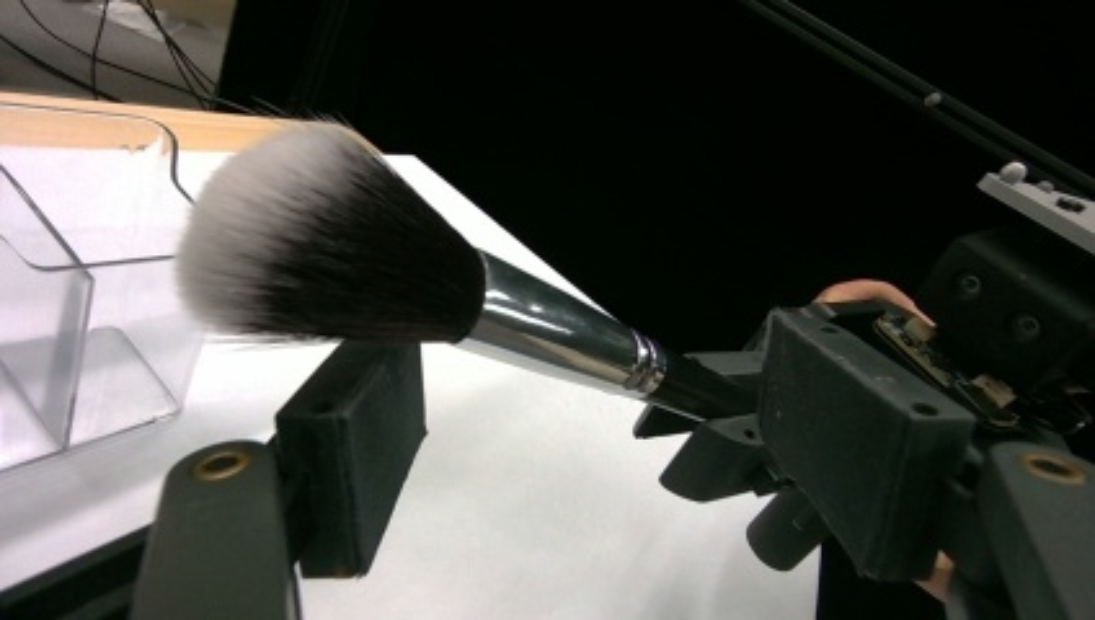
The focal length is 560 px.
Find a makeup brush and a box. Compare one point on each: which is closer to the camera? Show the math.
Makeup brush: pixel (324, 257), depth ≈ 5.6 cm
Box: pixel (102, 334), depth ≈ 17.4 cm
Depths: 5.6 < 17.4
Closer: makeup brush
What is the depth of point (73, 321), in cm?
16.4
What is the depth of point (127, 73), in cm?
144.3
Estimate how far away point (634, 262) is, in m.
0.950
